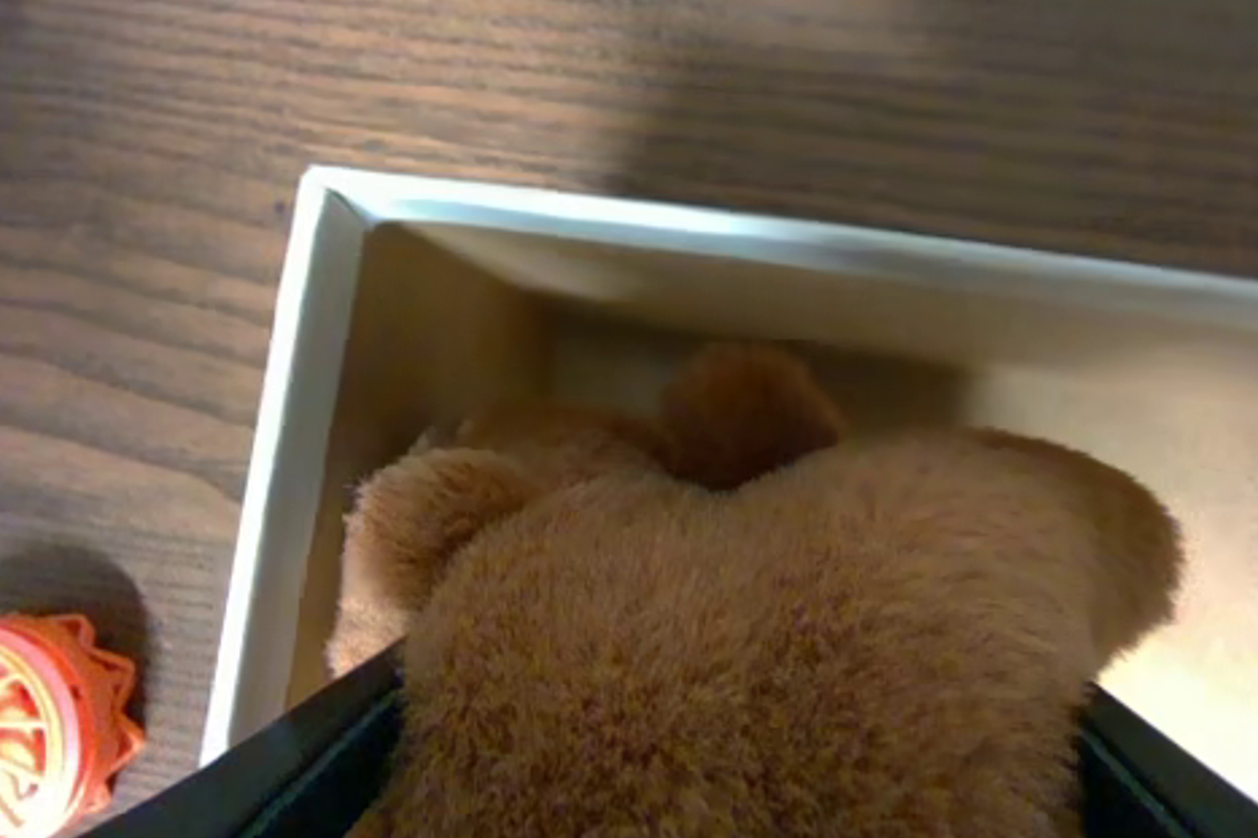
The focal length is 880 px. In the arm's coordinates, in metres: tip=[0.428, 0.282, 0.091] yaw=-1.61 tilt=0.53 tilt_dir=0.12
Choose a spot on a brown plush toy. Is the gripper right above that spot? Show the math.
Brown plush toy: at (758, 613)
Going straight down, the gripper lands at: (720, 710)
Error right in the picture ≈ 0.005 m
Error up in the picture ≈ 0.013 m
Picture right, in the arm's axes = (cos(yaw), sin(yaw)) = (cos(-1.61), sin(-1.61)) = (-0.039, -0.999)
Picture up, in the arm's axes = (-sin(yaw), cos(yaw)) = (0.999, -0.039)
Move = error right × picture right + error up × picture up = 0.005 × (-0.039, -0.999) + 0.013 × (0.999, -0.039) = (0.013, -0.006) m
Goal = tip + move = (0.428, 0.282) + (0.013, -0.006) = (0.441, 0.276) m
Length of the move = √(0.013² + (-0.006)²) = 0.014 m
Lined up (within 0.02 m)? 0.014 < 0.02, so yes
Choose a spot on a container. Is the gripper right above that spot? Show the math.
Container: at (674, 238)
Going straight down, the gripper lands at: (720, 710)
Error right in the picture ≈ -0.006 m
Error up in the picture ≈ 0.052 m
Picture right, in the arm's axes = (cos(yaw), sin(yaw)) = (cos(-1.61), sin(-1.61)) = (-0.039, -0.999)
Picture up, in the arm's axes = (-sin(yaw), cos(yaw)) = (0.999, -0.039)
Move = error right × picture right + error up × picture up = -0.006 × (-0.039, -0.999) + 0.052 × (0.999, -0.039) = (0.052, 0.004) m
Goal = tip + move = (0.428, 0.282) + (0.052, 0.004) = (0.480, 0.286) m
Length of the move = √(0.052² + 0.004²) = 0.052 m
Lined up (within 0.02 m)? 0.052 ≥ 0.02, so no
